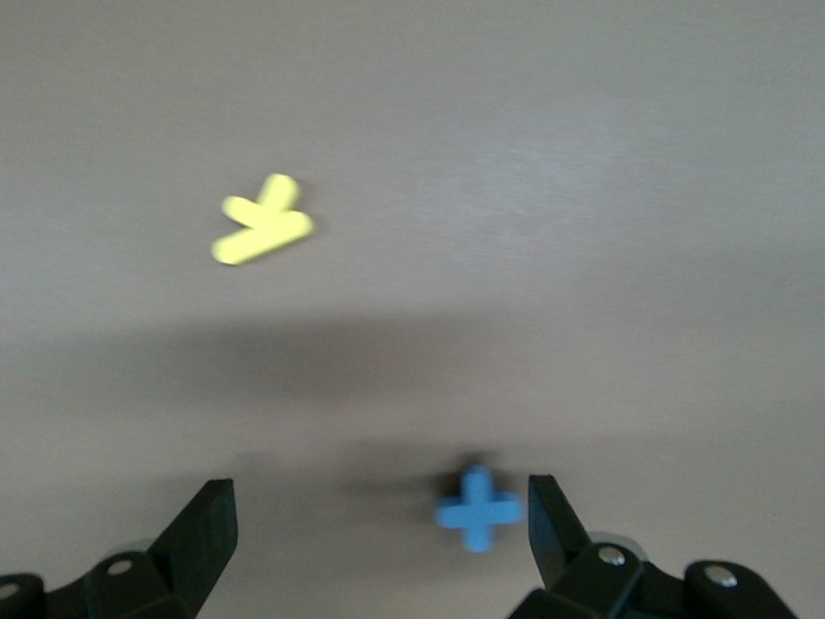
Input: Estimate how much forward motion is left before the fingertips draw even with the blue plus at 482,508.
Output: 0.011 meters.
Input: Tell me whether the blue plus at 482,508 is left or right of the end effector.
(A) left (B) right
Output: B
